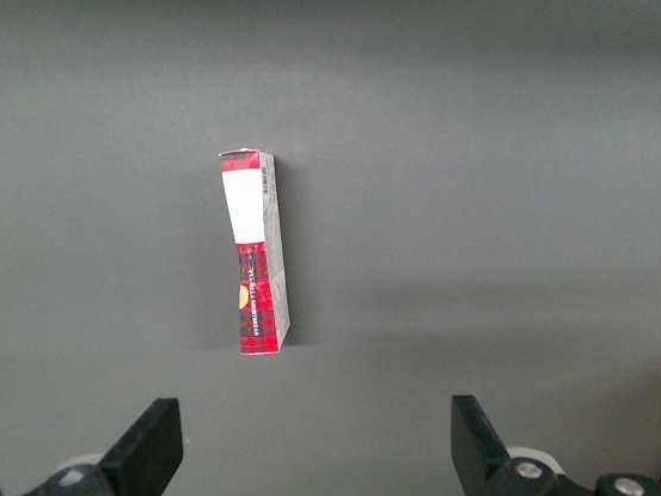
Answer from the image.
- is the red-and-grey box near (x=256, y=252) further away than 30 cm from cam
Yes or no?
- yes
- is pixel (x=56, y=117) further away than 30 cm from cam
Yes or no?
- yes
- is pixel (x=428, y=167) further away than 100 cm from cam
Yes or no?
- no
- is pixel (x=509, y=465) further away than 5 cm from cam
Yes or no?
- yes
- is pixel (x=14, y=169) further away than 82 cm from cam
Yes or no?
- no
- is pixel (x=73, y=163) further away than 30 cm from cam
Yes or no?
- yes
